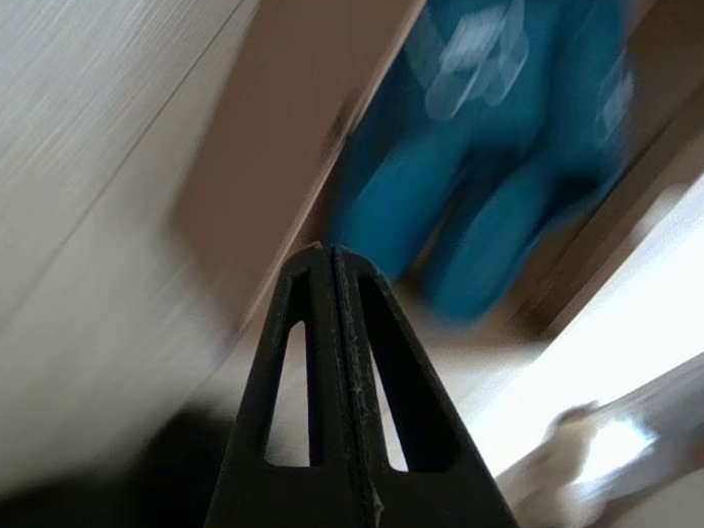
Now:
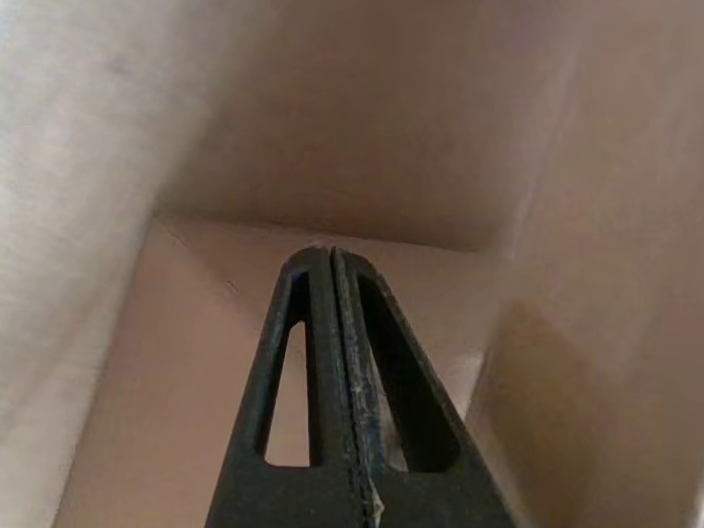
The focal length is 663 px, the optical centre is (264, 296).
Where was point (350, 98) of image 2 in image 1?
out of view
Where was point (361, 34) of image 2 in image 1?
out of view
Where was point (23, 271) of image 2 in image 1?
out of view
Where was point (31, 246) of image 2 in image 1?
out of view
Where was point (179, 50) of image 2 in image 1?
out of view
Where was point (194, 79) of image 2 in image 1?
out of view
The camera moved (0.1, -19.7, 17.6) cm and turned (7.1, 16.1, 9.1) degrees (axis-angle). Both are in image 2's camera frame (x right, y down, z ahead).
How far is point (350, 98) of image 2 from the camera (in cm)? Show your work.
Match in image 1: out of view, so can't triangulate
Estimated depth ~ 25.4 cm
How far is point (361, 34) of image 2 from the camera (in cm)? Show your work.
Match in image 1: out of view, so can't triangulate
Estimated depth ~ 24.3 cm
